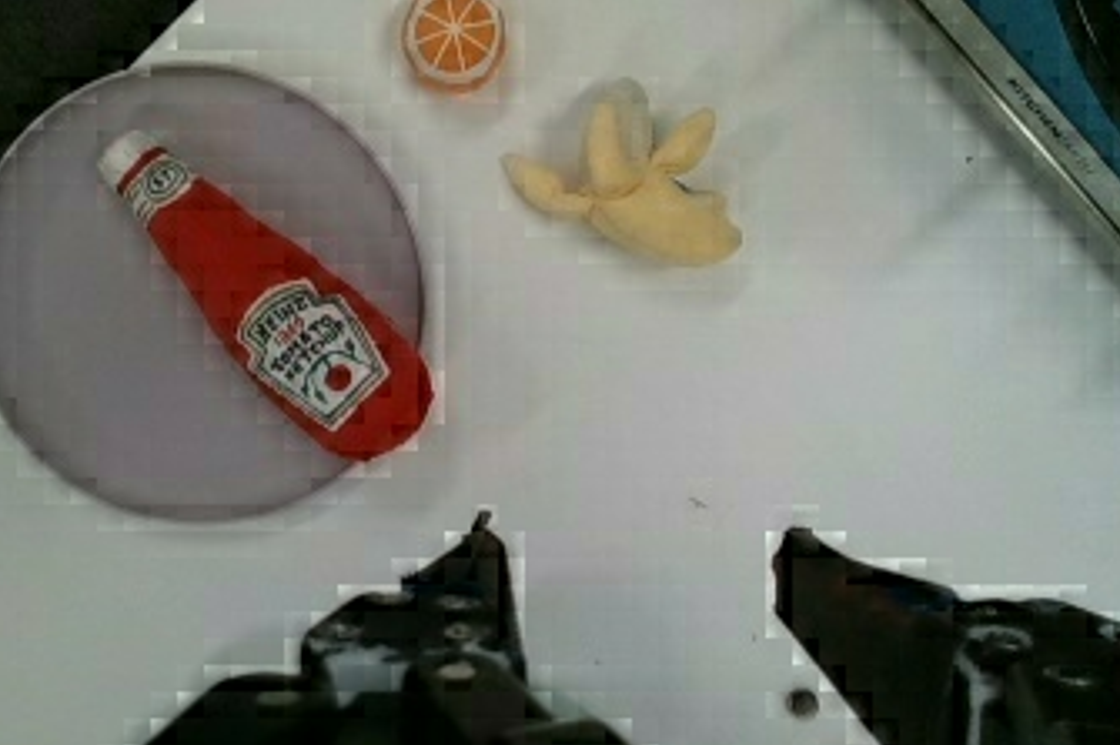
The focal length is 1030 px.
1. Tell me the actual length of the ketchup at pixel 265,302. Measure in inches. Leave out the unit.
8.7
2. Distance from the plate at pixel 71,399 to the ketchup at pixel 265,302? Measure in inches. Leave out the unit.
5.3
3. How wide do my fingers need to spread to hold the ketchup at pixel 265,302? Measure in inches. Leave out the unit.
2.3
4. Next: the table at pixel 760,382 or the ketchup at pixel 265,302, which is closer to the camera?
ketchup
5. What's the camera depth reading for the plate at pixel 71,399? Measure in inches. Leave out the unit.
21.8
